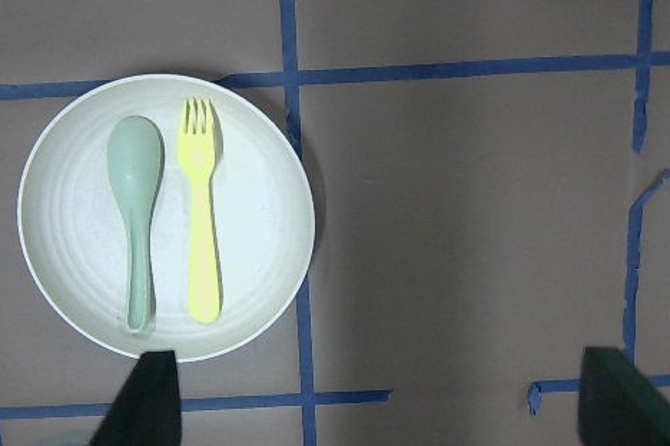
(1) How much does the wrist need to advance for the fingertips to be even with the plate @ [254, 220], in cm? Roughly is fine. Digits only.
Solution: 31
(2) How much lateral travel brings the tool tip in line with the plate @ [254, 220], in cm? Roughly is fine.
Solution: 7 to the left
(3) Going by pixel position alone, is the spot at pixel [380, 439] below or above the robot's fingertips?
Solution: below
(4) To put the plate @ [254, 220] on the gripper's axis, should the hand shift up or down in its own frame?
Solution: down
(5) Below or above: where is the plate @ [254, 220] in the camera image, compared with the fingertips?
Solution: above
